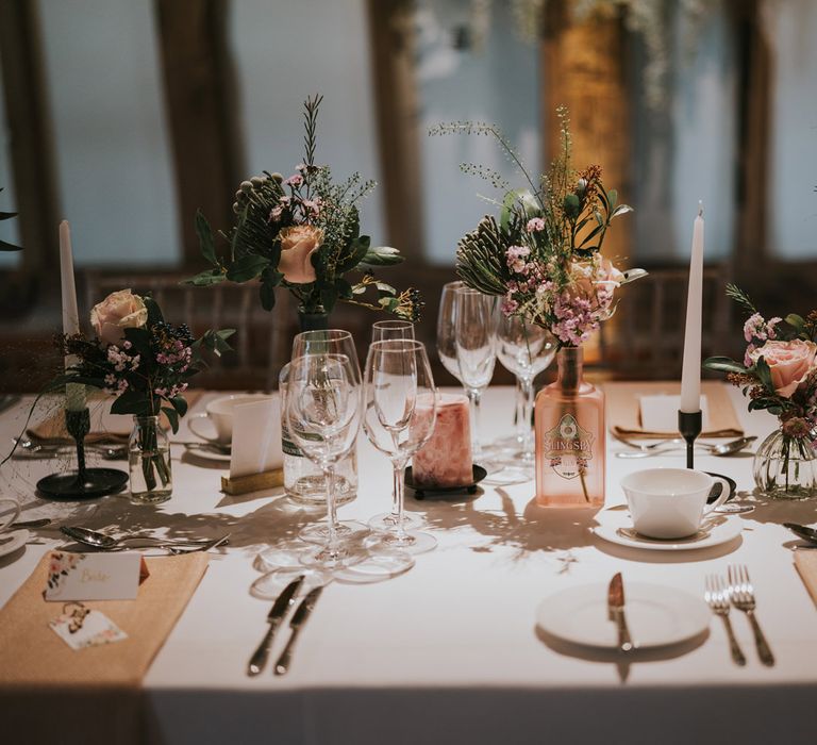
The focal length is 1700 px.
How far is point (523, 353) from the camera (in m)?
2.143
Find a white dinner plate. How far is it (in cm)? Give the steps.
Location: (640, 610)
Edge pixels: (536, 614), (709, 616)
Size in pixels = √((709 - 536)² + (616 - 614)²) = 173 px
True size ≈ 16.7 cm
Distance = focal length · true size / size in pixels = 1700 · 16.7 / 173 = 164.1 cm
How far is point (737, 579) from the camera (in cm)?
173.4
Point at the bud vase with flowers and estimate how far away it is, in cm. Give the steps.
Location: (552, 300)
Edge pixels: (559, 112), (581, 505)
Size in pixels = √((581 - 559)² + (505 - 112)²) = 394 px
True size ≈ 44.9 cm
Distance = focal length · true size / size in pixels = 1700 · 44.9 / 394 = 193.7 cm
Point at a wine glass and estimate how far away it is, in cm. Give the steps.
Location: (399, 423)
Edge pixels: (397, 340), (403, 548)
Size in pixels = √((403 - 397)² + (548 - 340)²) = 208 px
True size ≈ 22.4 cm
Distance = focal length · true size / size in pixels = 1700 · 22.4 / 208 = 183.1 cm
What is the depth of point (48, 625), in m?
1.685
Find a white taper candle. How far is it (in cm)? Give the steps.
Location: (694, 324)
Edge pixels: (689, 413), (700, 202)
Size in pixels = √((700 - 689)² + (413 - 202)²) = 211 px
True size ≈ 24.5 cm
Distance = focal length · true size / size in pixels = 1700 · 24.5 / 211 = 197.4 cm
